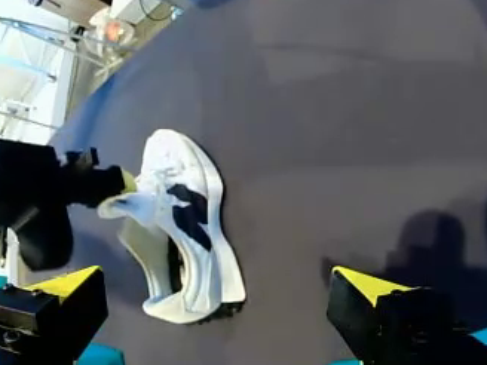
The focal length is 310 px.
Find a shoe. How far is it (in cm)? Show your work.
Position in the image: (172, 206)
Endpoints: (128, 249), (220, 206)
Size in pixels = sqrt((220 - 128)^2 + (249 - 206)^2) = 102 px
Actual size: about 13.5 cm
Distance = focal length * actual size / size in pixels = 310 * 13.5 / 102 = 41.0 cm
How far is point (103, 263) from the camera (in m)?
0.597
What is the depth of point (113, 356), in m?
0.485
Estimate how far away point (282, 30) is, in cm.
43.2
